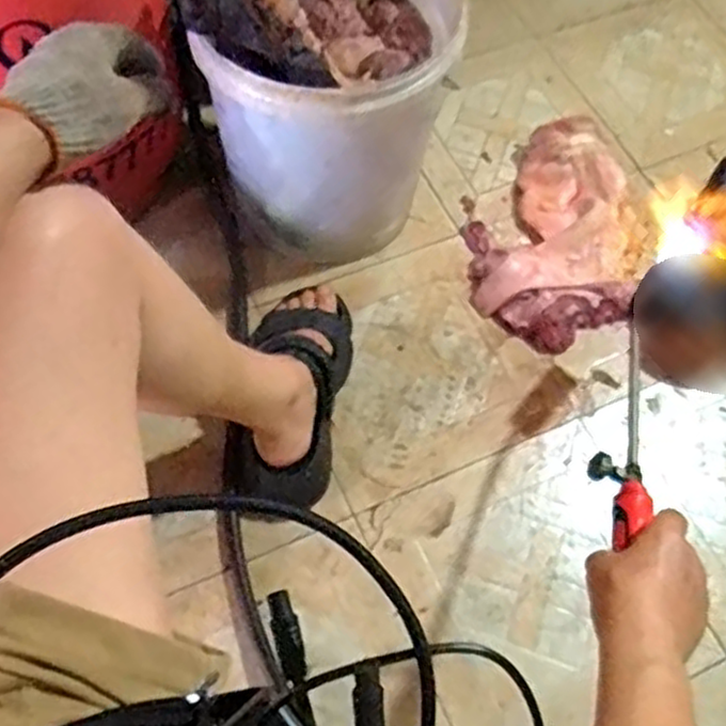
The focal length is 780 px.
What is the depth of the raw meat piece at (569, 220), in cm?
107.5
